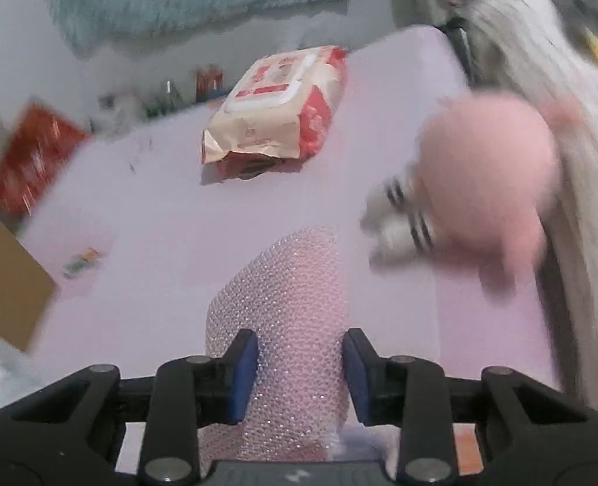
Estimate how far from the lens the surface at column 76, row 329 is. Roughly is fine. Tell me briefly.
Approximately 0.40 m.

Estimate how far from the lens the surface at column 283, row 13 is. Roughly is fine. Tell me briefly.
Approximately 1.42 m.

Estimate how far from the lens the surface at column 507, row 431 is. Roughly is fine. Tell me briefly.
Approximately 0.07 m.

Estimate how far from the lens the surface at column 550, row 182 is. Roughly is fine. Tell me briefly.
Approximately 0.21 m.

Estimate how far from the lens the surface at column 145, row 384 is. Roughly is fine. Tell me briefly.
Approximately 0.09 m.

